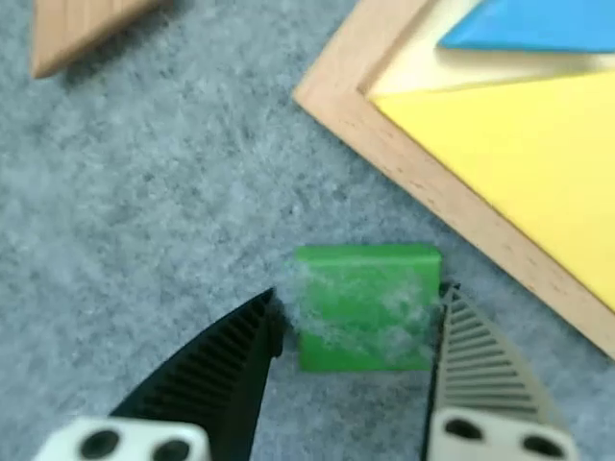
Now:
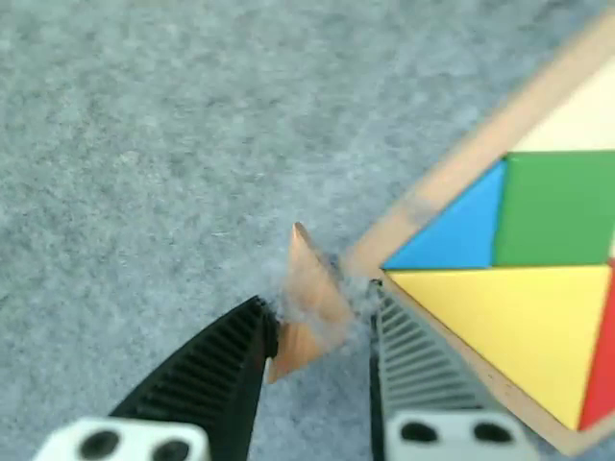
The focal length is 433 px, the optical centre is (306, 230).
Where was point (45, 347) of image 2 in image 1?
out of view
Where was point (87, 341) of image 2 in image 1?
out of view
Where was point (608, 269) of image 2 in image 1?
out of view
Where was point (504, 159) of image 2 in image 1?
out of view
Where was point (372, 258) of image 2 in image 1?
[341, 74]
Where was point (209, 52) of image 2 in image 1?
out of view
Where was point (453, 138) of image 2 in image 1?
out of view
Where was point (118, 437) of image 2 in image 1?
on the gripper
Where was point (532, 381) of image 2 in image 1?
[581, 258]
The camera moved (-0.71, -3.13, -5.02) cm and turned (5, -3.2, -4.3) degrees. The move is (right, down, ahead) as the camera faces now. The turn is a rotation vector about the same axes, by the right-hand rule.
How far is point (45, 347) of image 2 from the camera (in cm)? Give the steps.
In image 1: out of view, so can't triangulate
Depth ~ 16.9 cm
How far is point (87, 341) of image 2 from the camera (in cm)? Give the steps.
In image 1: out of view, so can't triangulate
Depth ~ 16.7 cm
